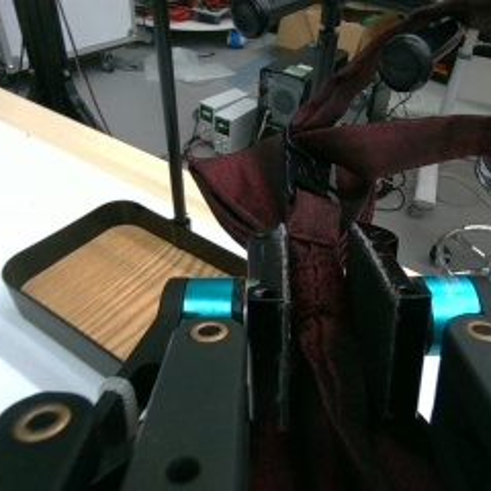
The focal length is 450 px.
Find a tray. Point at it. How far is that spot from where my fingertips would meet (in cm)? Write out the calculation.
Where the fingertips would meet: at (306, 271), depth ≈ 11.2 cm
Tray: at (86, 279), depth ≈ 27.8 cm
Forward = object depth - fingertip depth = 27.8 - 11.2 = 16.6 cm
Right of the fingertips ≈ -12.4 cm
Down from the fingertips ≈ 1.5 cm
Straight-line distance = √(forward² + right² + down²) = √(16.6² + (-12.4)² + 1.5²) = 20.8 cm
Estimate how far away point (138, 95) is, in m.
2.065
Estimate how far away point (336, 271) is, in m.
0.119
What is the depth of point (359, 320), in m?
0.095
